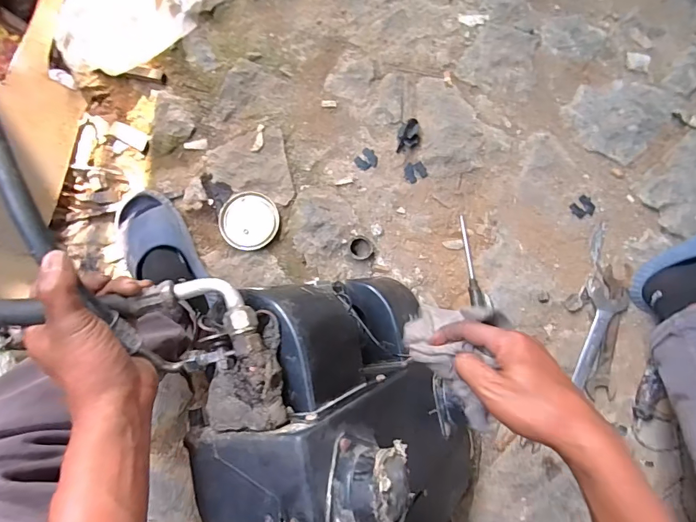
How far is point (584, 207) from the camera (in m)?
0.74
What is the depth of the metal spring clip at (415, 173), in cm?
77.1
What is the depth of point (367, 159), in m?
0.77
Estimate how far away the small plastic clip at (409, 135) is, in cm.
75.7
